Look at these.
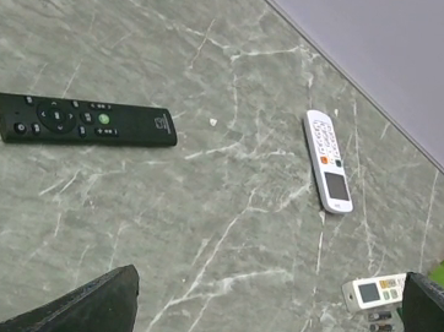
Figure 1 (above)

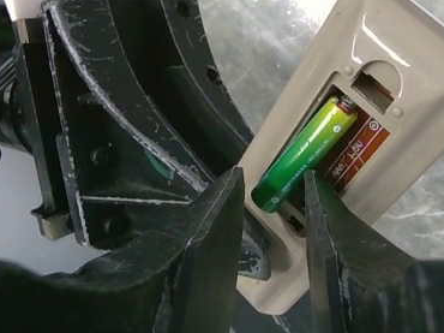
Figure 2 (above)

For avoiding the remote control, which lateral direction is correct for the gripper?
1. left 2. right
1.
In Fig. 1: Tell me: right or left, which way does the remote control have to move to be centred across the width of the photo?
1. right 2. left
1.
